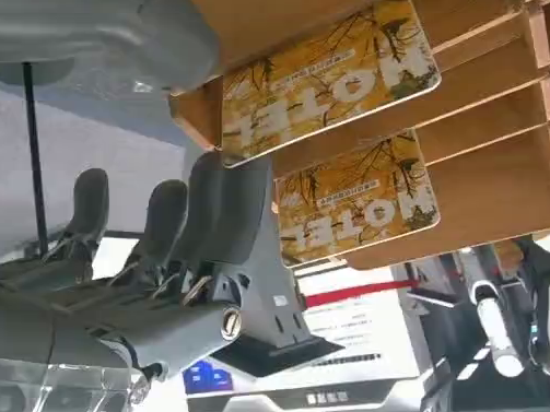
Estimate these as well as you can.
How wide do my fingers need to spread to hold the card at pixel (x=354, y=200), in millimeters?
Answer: 53
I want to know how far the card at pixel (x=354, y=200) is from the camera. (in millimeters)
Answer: 166
